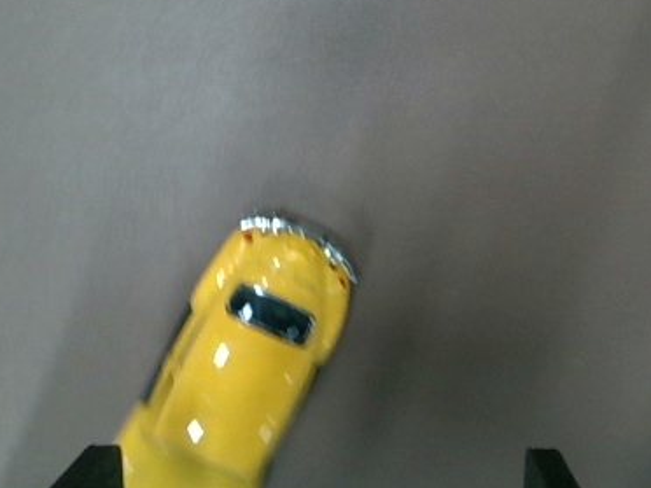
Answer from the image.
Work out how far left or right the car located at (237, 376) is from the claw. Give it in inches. 1.0 inches left
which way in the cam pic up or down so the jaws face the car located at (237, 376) Up
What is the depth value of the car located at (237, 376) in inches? 7.0 inches
